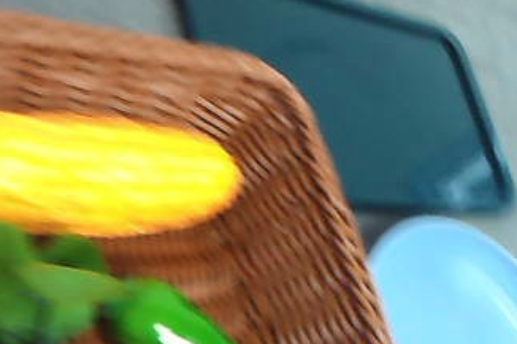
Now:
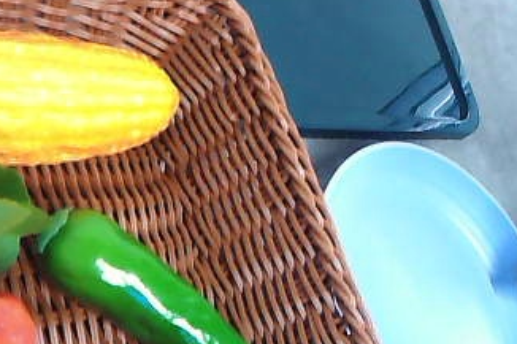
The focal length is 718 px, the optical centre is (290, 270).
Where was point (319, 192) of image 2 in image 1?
[367, 268]
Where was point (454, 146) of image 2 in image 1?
[491, 221]
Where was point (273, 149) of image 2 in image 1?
[325, 227]
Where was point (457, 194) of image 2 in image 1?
[494, 271]
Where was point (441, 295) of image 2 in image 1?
out of view
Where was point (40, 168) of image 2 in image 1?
[108, 237]
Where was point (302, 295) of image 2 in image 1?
out of view
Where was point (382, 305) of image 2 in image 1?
out of view
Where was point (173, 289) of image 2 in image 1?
out of view
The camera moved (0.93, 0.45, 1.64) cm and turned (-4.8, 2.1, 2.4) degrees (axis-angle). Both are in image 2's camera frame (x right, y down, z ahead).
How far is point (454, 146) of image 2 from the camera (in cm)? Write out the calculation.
Same point in image 1: (491, 221)
Lens distortion: small
Without the rotation = (491, 221) rotated by (4.8, -2.1, -2.4) degrees = (461, 153)
Shift in x = 461 - 454 = 7 px, too small to triangulate
Depth by eye ~ 51.2 cm
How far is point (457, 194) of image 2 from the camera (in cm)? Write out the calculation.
Same point in image 1: (494, 271)
Lens distortion: small
Without the rotation = (494, 271) rotated by (4.8, -2.1, -2.4) degrees = (465, 203)
Shift in y = 203 - 194 = 9 px, too small to triangulate
Depth by eye ~ 46.9 cm
